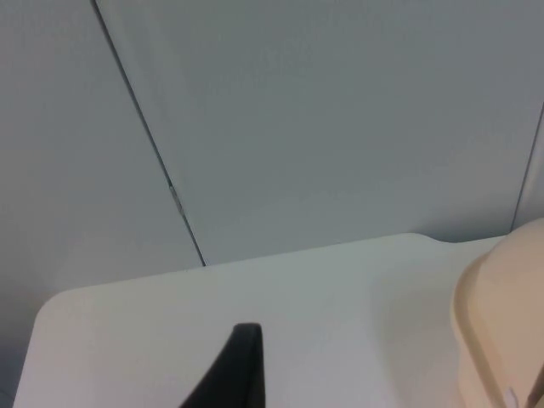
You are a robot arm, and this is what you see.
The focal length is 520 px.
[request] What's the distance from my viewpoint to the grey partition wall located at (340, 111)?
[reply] about 51.2 centimetres
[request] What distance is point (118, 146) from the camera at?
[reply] about 51.7 centimetres
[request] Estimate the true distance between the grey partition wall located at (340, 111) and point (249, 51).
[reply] about 11.2 centimetres
